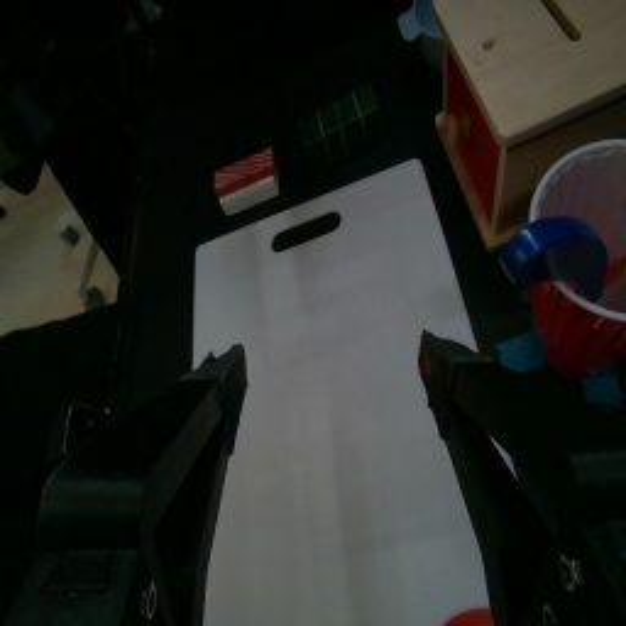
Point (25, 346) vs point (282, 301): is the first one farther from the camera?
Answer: yes
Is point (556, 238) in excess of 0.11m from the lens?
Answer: yes
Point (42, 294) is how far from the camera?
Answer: roughly 1.683m
